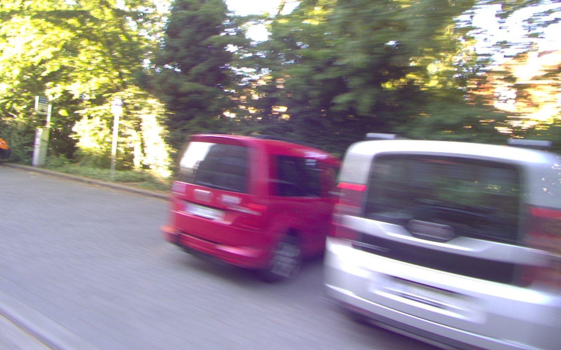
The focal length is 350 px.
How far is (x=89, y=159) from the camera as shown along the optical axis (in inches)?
624

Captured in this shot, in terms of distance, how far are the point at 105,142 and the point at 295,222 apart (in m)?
13.3

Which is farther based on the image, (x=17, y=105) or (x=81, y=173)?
(x=17, y=105)

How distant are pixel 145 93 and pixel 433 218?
12.5m

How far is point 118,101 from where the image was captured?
13.4 m

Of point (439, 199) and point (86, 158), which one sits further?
point (86, 158)

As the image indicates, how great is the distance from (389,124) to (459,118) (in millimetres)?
1666

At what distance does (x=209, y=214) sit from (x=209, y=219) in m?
0.16

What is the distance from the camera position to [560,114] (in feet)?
25.5

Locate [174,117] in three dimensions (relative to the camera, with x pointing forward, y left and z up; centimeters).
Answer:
(1183, 352, 184)

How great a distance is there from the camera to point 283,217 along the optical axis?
4.46 m

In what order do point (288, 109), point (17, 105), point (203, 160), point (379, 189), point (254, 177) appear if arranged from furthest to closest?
point (17, 105), point (288, 109), point (203, 160), point (254, 177), point (379, 189)

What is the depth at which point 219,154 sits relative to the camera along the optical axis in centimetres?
452

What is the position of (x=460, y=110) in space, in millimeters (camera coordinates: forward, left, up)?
(7756, -3979, 1380)

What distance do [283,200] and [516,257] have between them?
8.42 ft

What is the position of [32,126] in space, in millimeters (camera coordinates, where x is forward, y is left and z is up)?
(16288, 11301, 2123)

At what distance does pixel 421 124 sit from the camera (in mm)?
8682

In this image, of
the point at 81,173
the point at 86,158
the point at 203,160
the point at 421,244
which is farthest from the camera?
the point at 86,158

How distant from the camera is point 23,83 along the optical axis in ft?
55.1

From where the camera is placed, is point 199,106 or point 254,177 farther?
point 199,106

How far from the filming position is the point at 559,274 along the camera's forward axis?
2.48 meters

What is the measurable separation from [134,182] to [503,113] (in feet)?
39.9

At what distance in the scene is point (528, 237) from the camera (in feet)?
8.13
